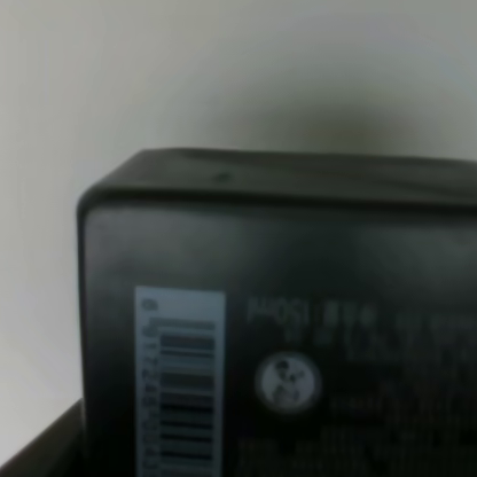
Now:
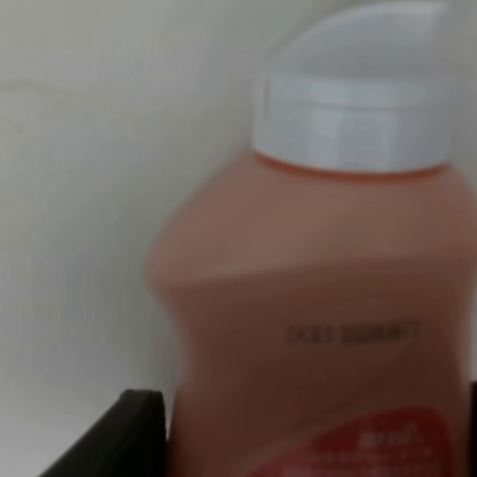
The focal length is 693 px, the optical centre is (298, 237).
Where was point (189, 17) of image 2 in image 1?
out of view
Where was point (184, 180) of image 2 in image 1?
out of view
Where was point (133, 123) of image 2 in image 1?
out of view
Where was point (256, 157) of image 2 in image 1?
out of view
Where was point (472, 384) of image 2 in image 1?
on the gripper
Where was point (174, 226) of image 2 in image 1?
out of view
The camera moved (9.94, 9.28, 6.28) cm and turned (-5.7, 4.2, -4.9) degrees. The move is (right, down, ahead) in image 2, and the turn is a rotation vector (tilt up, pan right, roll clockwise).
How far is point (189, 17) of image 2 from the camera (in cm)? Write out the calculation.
In image 1: out of view, so can't triangulate
Depth ~ 10.7 cm
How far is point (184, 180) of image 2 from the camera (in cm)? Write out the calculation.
In image 1: out of view, so can't triangulate
Depth ~ 11.6 cm
